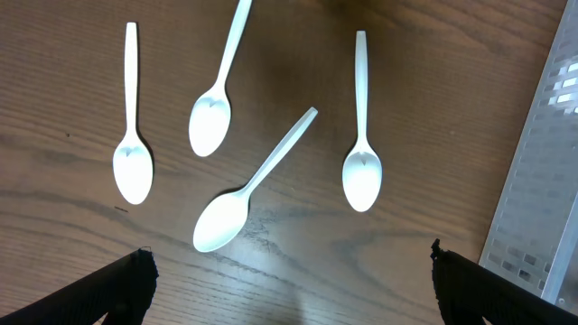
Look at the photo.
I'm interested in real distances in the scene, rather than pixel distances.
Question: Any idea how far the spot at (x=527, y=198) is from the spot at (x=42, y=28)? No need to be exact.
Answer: Somewhere around 47 cm.

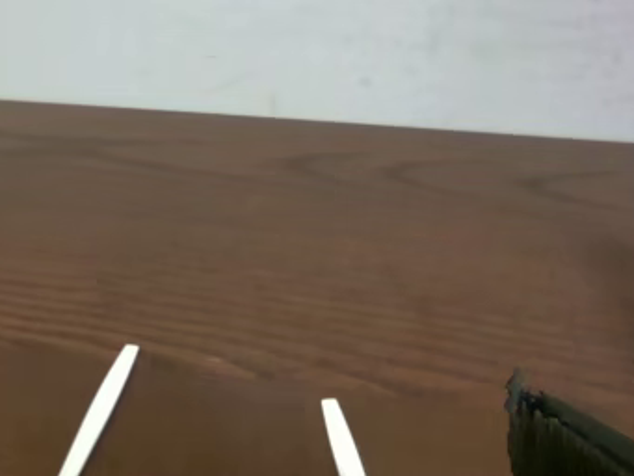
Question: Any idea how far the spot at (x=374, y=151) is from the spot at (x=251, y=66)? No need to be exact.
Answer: Somewhere around 14 cm.

